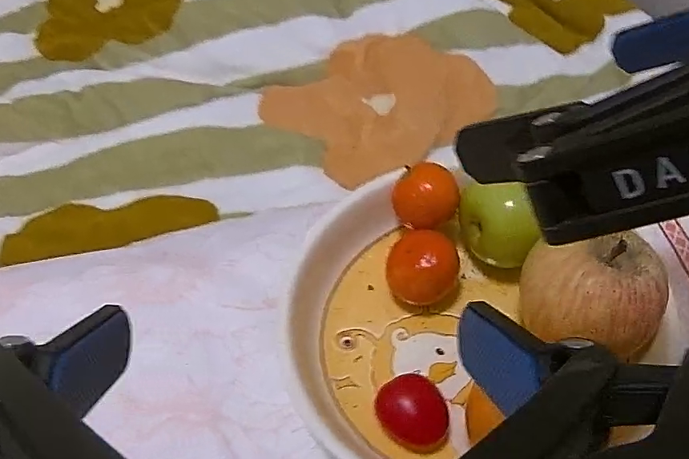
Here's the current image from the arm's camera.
(1) In a top-to-bottom list of what's in the photo, would the green apple be placed after the red tomato at pixel <408, 404>?
Solution: no
(2) If objects in the photo were listed from top to bottom, which of the red tomato at pixel <408, 404> or the large orange at pixel <422, 266> would come earlier?
Solution: the large orange
(3) Would tapping the green apple from the right move it closer to the middle of the image?
Solution: yes
(4) If you pull the green apple toward the centre of the photo, on which side of it are you, right or left?
Solution: left
